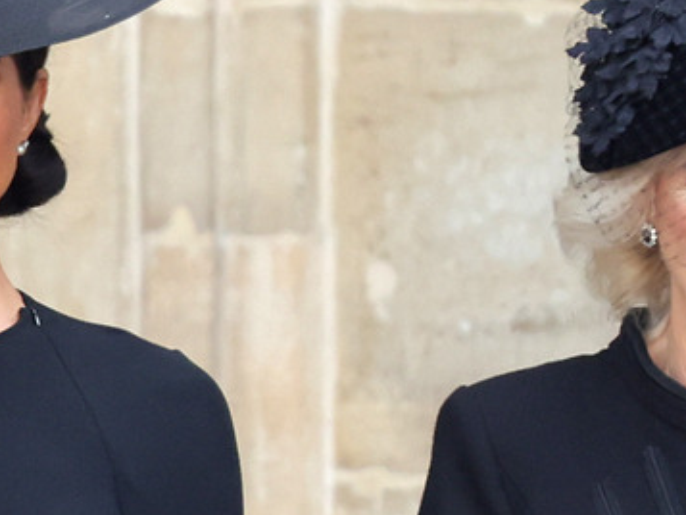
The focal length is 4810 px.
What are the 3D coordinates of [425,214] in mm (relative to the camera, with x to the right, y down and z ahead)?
(157, -82, 9165)

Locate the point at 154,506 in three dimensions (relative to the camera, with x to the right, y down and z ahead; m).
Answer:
(-0.23, 0.30, 5.76)

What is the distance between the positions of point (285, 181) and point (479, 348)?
510 mm

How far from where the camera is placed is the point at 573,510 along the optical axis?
6.05 metres

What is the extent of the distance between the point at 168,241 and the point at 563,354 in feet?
2.77

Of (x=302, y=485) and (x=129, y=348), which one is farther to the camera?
(x=302, y=485)

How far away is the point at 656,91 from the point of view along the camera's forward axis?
590 cm

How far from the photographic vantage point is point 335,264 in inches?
358

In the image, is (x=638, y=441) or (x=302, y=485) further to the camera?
(x=302, y=485)

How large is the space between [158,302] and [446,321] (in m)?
0.58

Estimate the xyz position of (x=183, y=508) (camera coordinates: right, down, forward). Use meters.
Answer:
(-0.19, 0.30, 5.83)

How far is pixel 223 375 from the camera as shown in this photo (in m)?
8.95

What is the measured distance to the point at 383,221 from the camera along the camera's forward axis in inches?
360

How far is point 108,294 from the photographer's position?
891 cm

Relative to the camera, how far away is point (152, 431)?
5.84 m

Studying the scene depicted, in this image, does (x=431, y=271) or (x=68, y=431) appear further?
(x=431, y=271)

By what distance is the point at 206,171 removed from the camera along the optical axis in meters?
8.96

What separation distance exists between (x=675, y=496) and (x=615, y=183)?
412 millimetres

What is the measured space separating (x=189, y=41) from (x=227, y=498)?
3048mm

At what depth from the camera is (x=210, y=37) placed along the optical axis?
29.4ft

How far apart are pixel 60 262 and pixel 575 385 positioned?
2.75 meters
